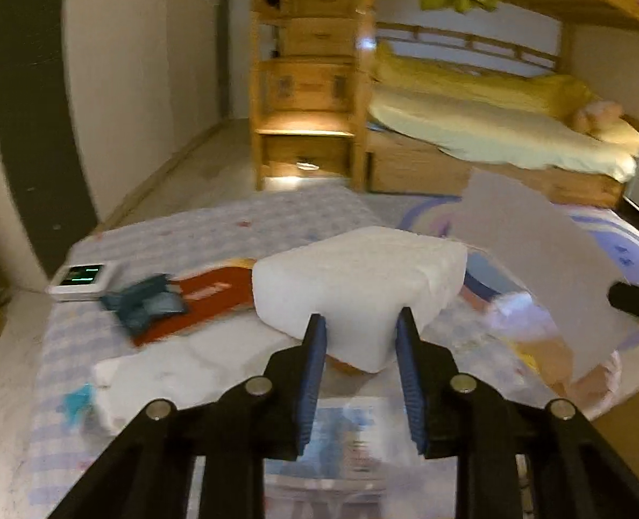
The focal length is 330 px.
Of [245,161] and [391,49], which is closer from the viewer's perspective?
[245,161]

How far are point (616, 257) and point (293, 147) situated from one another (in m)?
1.559

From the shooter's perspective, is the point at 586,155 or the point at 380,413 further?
the point at 586,155

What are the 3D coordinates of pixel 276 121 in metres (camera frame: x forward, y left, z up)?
(1.427, 0.209, 0.632)

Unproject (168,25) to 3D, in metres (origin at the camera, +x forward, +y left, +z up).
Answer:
(1.322, 0.865, 1.231)

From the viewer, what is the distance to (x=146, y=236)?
0.419 meters

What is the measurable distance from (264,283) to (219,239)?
27.7cm

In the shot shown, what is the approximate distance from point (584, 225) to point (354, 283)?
5.369ft

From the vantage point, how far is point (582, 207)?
132.6 centimetres

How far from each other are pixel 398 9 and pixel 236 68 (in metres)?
1.376

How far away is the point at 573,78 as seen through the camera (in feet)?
5.917

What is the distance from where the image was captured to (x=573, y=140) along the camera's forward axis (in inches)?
50.36

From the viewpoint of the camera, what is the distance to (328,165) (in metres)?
1.510

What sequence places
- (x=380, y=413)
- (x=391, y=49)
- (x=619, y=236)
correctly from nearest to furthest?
1. (x=380, y=413)
2. (x=619, y=236)
3. (x=391, y=49)

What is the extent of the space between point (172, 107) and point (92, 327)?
1.735 metres

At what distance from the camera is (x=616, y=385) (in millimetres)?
329

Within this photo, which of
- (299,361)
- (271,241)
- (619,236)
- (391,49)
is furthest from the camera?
(391,49)

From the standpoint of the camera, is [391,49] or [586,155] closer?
[586,155]

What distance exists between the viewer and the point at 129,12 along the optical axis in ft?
3.219

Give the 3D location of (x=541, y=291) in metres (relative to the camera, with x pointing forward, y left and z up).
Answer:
(0.216, -0.172, -0.027)

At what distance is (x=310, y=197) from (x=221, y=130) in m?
2.127

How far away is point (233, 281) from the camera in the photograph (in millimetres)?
320

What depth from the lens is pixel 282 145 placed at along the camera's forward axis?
146.7cm
